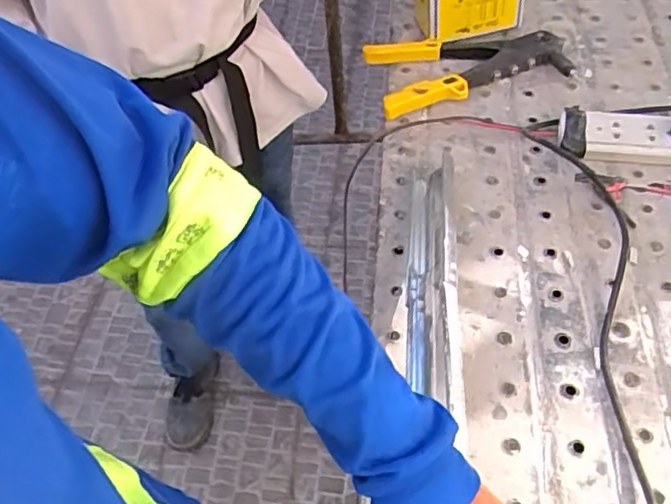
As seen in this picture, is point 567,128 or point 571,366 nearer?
point 571,366

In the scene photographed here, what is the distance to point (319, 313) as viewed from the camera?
1.143 feet

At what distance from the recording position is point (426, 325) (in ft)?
1.851

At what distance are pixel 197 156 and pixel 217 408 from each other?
1257 millimetres

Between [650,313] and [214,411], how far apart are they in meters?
1.155

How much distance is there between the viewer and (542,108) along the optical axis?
0.740m

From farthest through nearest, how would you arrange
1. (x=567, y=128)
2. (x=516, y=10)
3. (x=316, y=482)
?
(x=316, y=482) → (x=516, y=10) → (x=567, y=128)

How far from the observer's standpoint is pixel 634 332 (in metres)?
0.553

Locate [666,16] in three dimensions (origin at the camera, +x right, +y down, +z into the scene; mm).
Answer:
(475, -338, 847)

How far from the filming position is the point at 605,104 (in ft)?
2.425

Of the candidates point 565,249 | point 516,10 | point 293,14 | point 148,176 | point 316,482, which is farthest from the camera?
point 293,14

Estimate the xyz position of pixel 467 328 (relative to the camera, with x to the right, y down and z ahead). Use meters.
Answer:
(0.126, 0.072, 0.569)

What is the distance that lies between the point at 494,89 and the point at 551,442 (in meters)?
0.453

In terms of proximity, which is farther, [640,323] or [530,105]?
[530,105]

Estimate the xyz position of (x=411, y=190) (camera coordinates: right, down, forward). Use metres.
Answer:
(0.086, -0.070, 0.681)

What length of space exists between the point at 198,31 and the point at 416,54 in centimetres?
27.7

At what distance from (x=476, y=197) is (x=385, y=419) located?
385 mm

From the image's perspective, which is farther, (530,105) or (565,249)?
(530,105)

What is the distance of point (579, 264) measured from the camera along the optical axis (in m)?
0.600

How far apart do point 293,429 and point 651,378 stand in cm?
103.8

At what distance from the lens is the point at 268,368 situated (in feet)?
1.149

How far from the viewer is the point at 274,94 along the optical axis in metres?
0.877

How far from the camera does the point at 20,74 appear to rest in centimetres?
26.1
